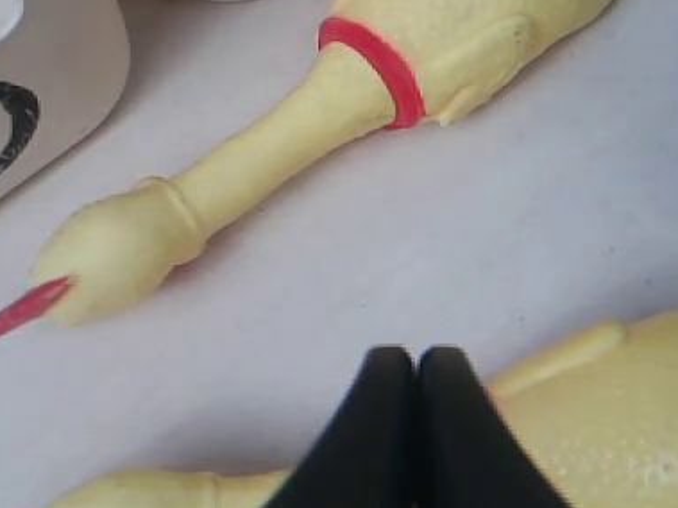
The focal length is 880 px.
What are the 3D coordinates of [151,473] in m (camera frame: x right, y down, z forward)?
(-0.056, 0.066, 0.281)

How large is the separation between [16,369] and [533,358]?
0.186m

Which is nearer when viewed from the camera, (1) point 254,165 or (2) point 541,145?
(1) point 254,165

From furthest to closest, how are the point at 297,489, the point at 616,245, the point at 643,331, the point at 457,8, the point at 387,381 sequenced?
1. the point at 616,245
2. the point at 457,8
3. the point at 643,331
4. the point at 387,381
5. the point at 297,489

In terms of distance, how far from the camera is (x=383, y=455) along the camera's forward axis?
0.294 ft

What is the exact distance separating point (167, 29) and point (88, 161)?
6.8 centimetres

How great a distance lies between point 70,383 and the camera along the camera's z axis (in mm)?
335

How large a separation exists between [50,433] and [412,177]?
0.536 feet

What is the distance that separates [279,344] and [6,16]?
0.148 m

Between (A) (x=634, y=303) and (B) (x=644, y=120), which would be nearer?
(A) (x=634, y=303)

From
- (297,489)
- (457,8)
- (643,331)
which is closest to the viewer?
(297,489)

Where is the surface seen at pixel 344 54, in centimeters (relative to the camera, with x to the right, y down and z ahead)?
(0.2, -7.3, 31.9)

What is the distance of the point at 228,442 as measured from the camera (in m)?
0.327

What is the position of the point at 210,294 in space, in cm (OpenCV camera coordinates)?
(-4.9, 1.5, 34.5)

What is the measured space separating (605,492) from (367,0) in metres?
0.188

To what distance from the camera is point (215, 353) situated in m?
0.337

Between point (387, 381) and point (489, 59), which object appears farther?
point (489, 59)

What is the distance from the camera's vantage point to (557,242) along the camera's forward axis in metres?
0.347

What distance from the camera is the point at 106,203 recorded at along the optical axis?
301mm

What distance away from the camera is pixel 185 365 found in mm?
336

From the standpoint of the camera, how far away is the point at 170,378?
0.335 m

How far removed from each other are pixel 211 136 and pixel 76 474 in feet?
0.448

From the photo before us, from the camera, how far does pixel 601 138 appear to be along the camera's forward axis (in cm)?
36.2
